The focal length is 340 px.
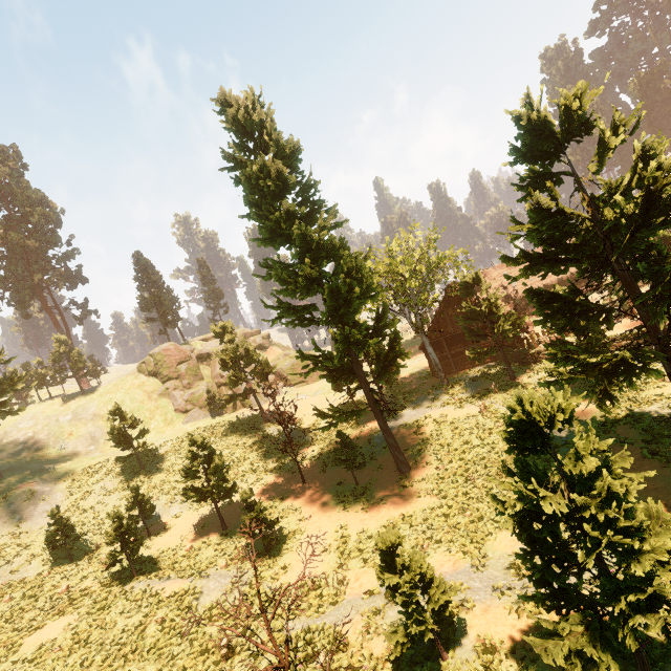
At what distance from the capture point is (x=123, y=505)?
1013 inches

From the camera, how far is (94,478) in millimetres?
28922

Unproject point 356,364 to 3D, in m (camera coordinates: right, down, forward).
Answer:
(1.30, 1.74, 20.27)

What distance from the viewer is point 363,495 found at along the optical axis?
20.1 meters

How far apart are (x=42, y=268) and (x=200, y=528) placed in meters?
55.2

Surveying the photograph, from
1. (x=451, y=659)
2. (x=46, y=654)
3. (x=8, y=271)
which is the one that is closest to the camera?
(x=451, y=659)

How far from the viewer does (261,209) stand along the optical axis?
1870 cm

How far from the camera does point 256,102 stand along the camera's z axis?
63.0ft

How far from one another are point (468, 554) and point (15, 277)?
223 feet

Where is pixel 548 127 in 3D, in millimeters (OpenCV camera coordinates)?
(7244, -7066, 11391)

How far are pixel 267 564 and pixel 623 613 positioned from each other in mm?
15511

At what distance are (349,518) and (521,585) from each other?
32.3ft

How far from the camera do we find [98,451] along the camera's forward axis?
36.5m

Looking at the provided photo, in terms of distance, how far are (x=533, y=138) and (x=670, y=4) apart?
10714 cm

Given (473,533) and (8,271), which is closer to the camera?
(473,533)

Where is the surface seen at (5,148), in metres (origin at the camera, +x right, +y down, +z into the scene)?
(-53.90, -30.59, 54.84)

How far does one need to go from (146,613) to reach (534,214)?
22.3 meters

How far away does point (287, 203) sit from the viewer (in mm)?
17234

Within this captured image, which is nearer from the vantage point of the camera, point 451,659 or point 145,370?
point 451,659

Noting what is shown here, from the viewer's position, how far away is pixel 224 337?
3294 centimetres

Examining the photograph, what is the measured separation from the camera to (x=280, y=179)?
18.2 meters

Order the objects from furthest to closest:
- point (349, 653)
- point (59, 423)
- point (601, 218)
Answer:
point (59, 423)
point (601, 218)
point (349, 653)

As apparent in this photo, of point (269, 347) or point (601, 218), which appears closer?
point (601, 218)
